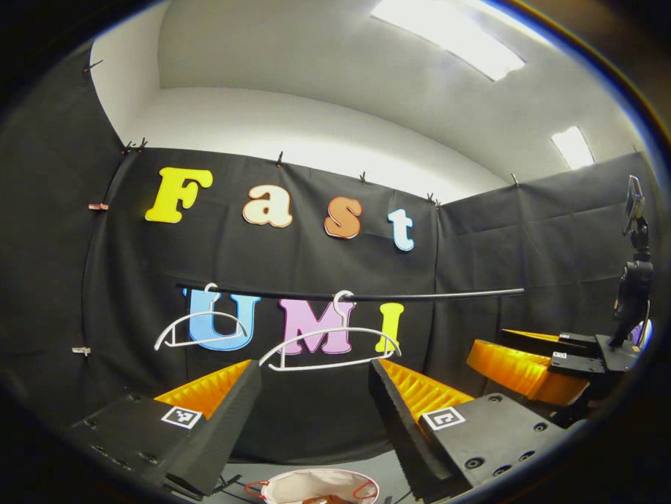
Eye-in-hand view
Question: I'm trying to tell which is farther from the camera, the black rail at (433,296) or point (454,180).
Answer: Point (454,180) is deeper.

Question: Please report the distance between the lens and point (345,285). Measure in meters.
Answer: The camera is 1.087 m from point (345,285).

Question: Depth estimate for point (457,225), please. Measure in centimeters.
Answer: 113.6 cm, roughly.

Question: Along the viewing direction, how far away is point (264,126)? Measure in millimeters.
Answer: Close to 1546 mm.

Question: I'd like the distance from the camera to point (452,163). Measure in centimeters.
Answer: Somewhere near 207.6 cm.

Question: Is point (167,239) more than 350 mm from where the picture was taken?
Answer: yes

